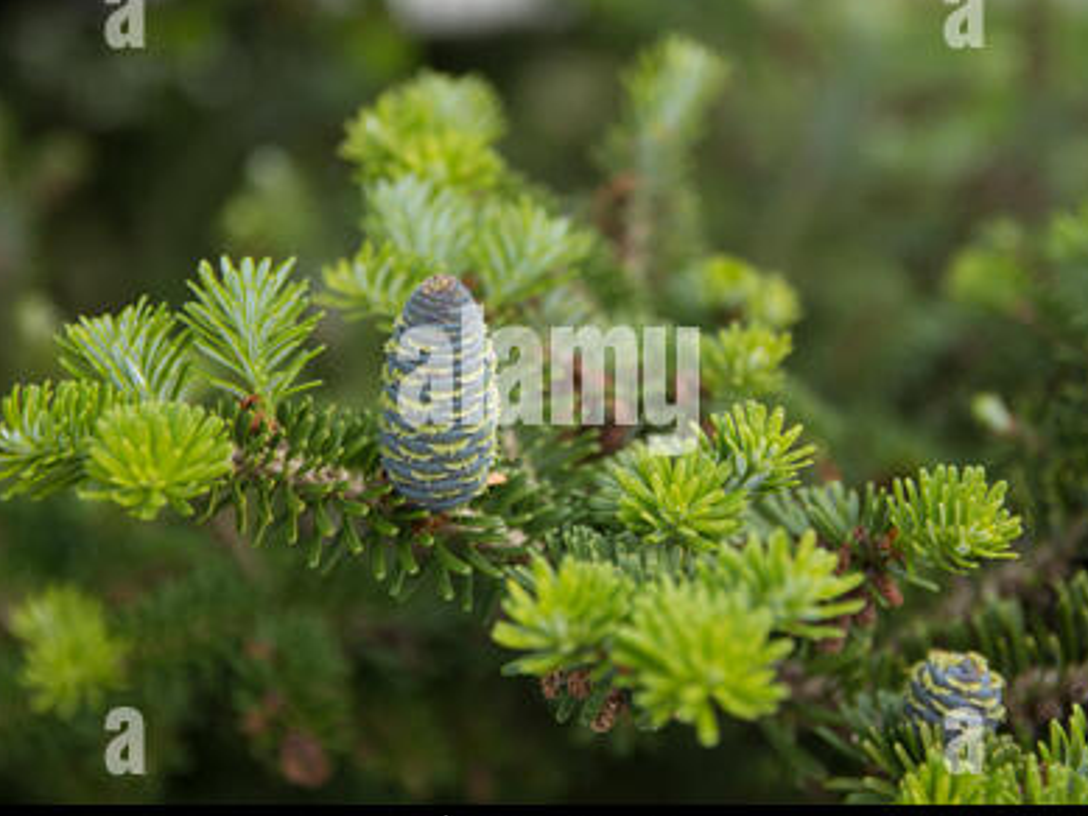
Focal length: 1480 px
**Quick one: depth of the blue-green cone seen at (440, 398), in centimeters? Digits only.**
36.9

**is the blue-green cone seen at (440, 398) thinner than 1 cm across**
No.

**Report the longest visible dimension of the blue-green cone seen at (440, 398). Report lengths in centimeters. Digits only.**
5.9

